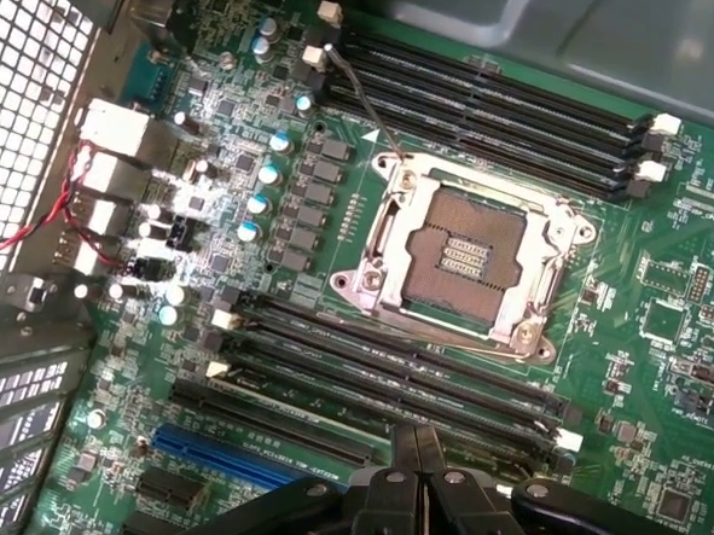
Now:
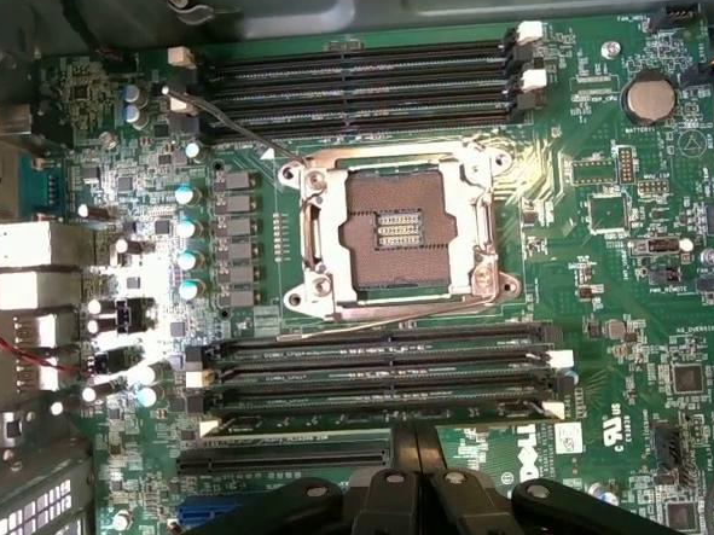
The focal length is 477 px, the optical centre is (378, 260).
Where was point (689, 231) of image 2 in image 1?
out of view
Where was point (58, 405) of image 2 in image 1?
[83, 289]
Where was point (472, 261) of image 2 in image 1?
[521, 315]
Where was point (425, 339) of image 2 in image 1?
[447, 369]
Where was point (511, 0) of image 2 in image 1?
[658, 87]
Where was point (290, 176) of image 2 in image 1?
[383, 165]
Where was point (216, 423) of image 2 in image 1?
[226, 368]
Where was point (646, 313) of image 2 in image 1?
[660, 429]
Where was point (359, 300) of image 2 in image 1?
[401, 307]
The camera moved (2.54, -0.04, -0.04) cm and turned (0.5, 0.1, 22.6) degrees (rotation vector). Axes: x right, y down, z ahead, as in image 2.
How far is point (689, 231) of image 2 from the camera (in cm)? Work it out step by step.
Match in image 1: out of view, so can't triangulate
Depth by eye ≈ 20.6 cm
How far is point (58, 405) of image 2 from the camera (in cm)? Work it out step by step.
Match in image 1: (83, 289)
Lens distortion: small
Corrected for the turn = (83, 289) rotated by (-0.5, -0.1, -22.6) degrees = (116, 405)
Disparity in x = 116 - 58 = 58 px
Pixels from centre = 116 - 378 = -262 px
Depth = (focal length × move right - pixels from centre × move ahead) / disparity = (477 × 2.54 - (-262) × (-0.04)) / 58 = (1211.58 - 10.48) / 58 = 1201.1 / 58 = 20.7 cm
